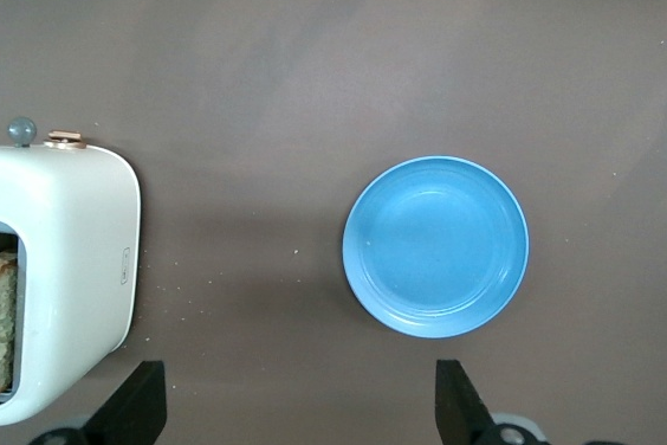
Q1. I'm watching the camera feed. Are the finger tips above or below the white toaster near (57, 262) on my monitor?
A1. Below

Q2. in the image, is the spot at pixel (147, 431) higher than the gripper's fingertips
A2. No

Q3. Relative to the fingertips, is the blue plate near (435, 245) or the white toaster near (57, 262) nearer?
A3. The white toaster

